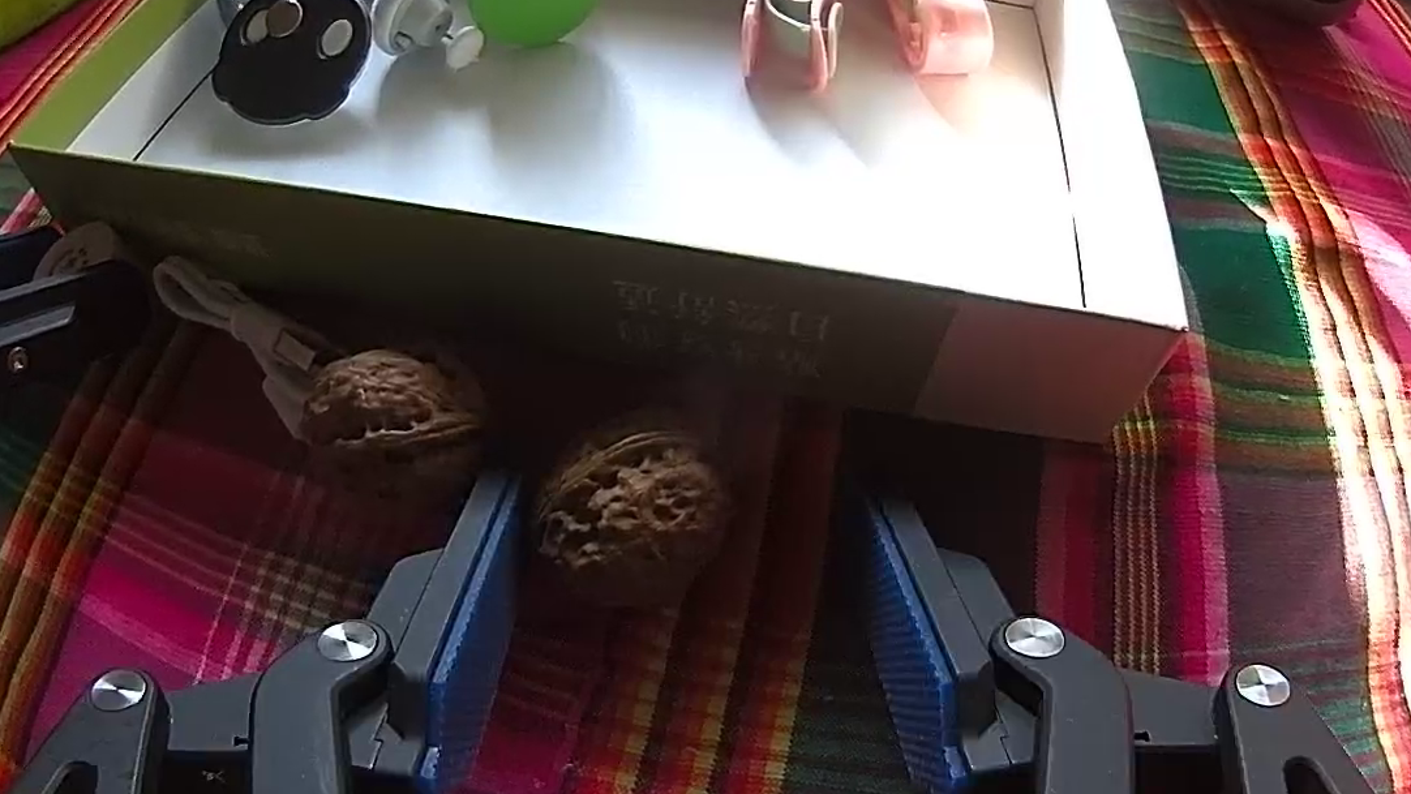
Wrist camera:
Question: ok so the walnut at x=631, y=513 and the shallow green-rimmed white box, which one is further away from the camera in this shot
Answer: shallow green-rimmed white box

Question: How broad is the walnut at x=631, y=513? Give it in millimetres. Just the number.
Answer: 25

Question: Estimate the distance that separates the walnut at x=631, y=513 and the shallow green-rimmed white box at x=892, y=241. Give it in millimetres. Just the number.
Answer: 85

